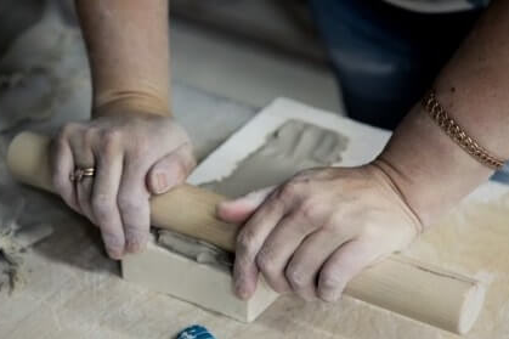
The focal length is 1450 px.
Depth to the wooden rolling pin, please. Estimated at 1035 millimeters.
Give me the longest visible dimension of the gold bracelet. It's 73 millimeters long.
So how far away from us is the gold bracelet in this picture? The gold bracelet sits about 1035 millimeters away.
